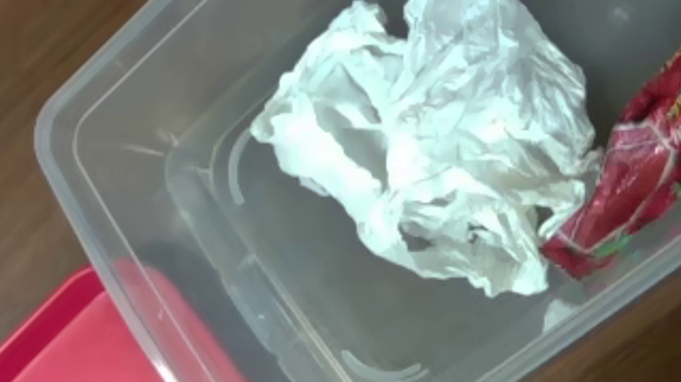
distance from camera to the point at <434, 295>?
~321 millimeters.

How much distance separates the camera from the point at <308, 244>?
~344 millimeters.

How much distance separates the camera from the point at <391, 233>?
~309 millimeters.

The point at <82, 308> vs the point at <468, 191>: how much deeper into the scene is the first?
~90 millimeters.

